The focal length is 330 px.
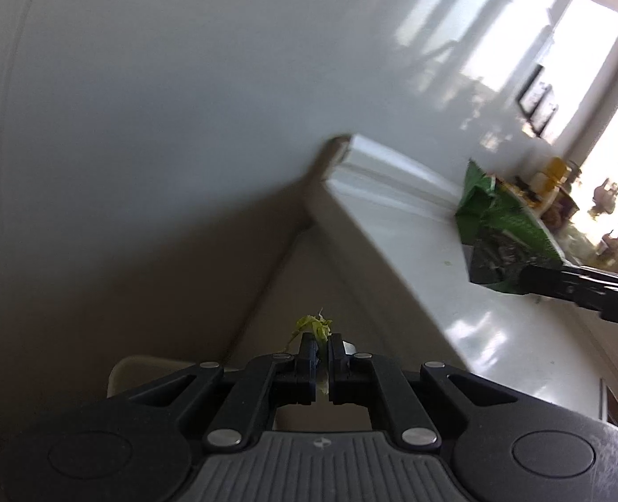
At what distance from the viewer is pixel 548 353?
0.30 meters

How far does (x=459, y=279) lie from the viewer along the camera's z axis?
30.3 centimetres

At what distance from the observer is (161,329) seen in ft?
1.27

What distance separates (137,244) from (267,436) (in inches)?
11.16

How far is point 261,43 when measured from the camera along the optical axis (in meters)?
0.21

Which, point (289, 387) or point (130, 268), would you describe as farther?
point (130, 268)

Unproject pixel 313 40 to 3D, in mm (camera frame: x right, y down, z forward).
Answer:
(2, -172, 228)

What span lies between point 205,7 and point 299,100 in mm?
117

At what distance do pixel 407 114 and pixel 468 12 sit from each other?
14.4 centimetres

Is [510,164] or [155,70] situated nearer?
[155,70]

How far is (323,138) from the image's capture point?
30.0 centimetres

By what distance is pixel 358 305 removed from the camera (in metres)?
0.29

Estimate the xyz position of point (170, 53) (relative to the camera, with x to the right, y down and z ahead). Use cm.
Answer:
(-10.1, -14.5, 19.2)

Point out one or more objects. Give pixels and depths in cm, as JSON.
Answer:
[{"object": "white counter", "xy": [412, 256], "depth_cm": 28.3}]

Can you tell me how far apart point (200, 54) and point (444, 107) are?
0.27 metres

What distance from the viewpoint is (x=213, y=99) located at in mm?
233

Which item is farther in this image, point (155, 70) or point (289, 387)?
point (155, 70)

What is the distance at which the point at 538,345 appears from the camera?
0.30 m
